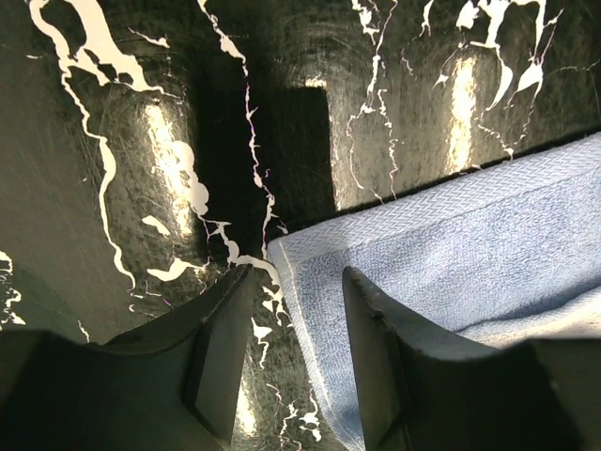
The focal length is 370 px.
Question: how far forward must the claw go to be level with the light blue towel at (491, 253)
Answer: 1.4 cm.

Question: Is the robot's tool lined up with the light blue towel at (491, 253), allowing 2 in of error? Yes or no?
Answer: no

